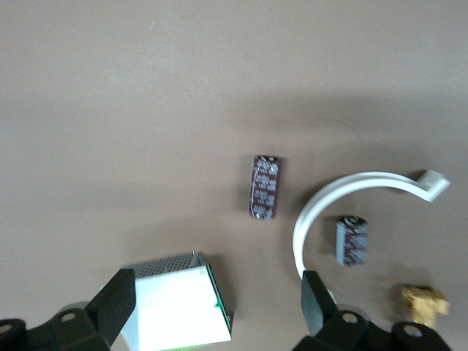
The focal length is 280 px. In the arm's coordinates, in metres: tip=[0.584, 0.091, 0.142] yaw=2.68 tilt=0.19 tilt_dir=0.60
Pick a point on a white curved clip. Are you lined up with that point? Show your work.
White curved clip: pixel (431, 184)
Where the gripper would land: (240, 199)
Gap right in the image ≈ 0.188 m
Gap up in the image ≈ 0.024 m
Image right, in the arm's axes = (cos(yaw), sin(yaw)) = (cos(2.68), sin(2.68)) = (-0.895, 0.445)
Image up, in the arm's axes = (-sin(yaw), cos(yaw)) = (-0.445, -0.895)
Move = gap right · image right + gap up · image up = 0.188 · (-0.895, 0.445) + 0.024 · (-0.445, -0.895) = (-0.179, 0.062) m
New position = tip + move = (0.584, 0.091) + (-0.179, 0.062) = (0.405, 0.153) m
Distance to move = √((-0.179)² + 0.062²) = 0.189 m
Lined up (within 0.02 m)? 0.189 ≥ 0.02, so no
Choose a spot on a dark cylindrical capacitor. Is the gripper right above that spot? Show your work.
Dark cylindrical capacitor: pixel (352, 227)
Where the gripper would land: (240, 199)
Gap right in the image ≈ 0.116 m
Gap up in the image ≈ -0.020 m
Image right, in the arm's axes = (cos(yaw), sin(yaw)) = (cos(2.68), sin(2.68)) = (-0.895, 0.445)
Image up, in the arm's axes = (-sin(yaw), cos(yaw)) = (-0.445, -0.895)
Move = gap right · image right + gap up · image up = 0.116 · (-0.895, 0.445) + (-0.020) · (-0.445, -0.895) = (-0.095, 0.070) m
New position = tip + move = (0.584, 0.091) + (-0.095, 0.070) = (0.489, 0.161) m
Distance to move = √((-0.095)² + 0.070²) = 0.118 m
Lined up (within 0.02 m)? 0.118 ≥ 0.02, so no
